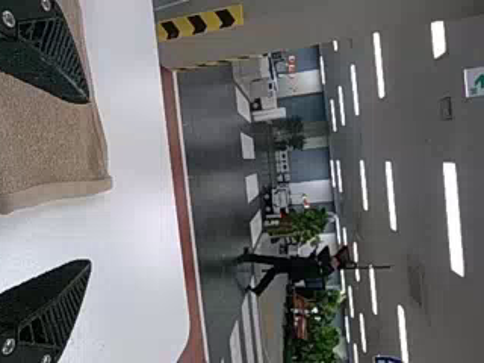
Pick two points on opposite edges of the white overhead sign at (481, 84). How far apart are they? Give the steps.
Real span ≈ 22.5 cm
Edges: (480, 67), (483, 96)
Span in the image = √((483 - 480)² + (96 - 67)²) = 29 px
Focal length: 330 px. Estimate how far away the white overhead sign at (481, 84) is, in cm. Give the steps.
Depth = focal length × real span / span in the image = 330 × 22.5 / 29 = 256.0 cm
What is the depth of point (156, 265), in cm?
52.7
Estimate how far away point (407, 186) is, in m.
5.095
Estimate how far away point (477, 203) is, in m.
3.128
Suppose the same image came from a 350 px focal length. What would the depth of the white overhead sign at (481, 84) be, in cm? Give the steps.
Depth = focal length × real span / span in the image = 350 × 22.5 / 29 = 271.6 cm
